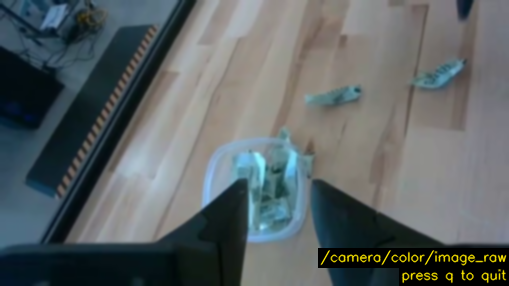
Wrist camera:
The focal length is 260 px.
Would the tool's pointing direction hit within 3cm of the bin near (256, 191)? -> nope
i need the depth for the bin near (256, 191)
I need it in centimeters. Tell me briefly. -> The bin near (256, 191) appears at a camera distance of 20.7cm.
